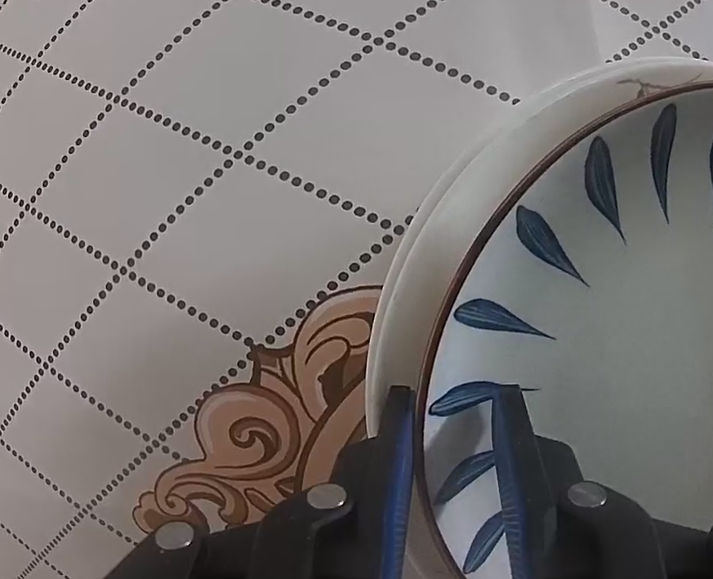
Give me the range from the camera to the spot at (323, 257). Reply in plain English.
About 16.7 cm from the camera.
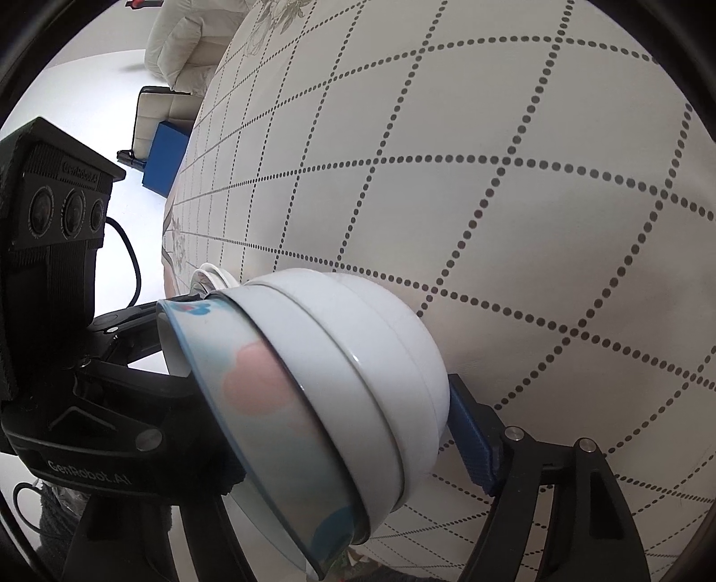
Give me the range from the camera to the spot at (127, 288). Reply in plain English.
About 74.9 cm from the camera.
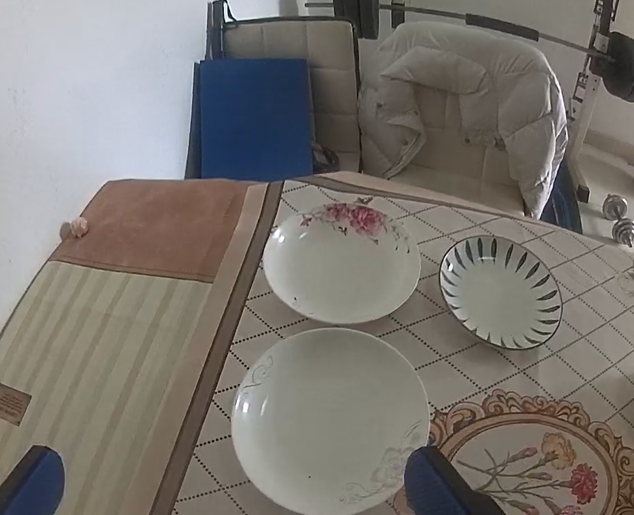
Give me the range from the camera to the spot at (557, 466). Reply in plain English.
About 37.4 cm from the camera.
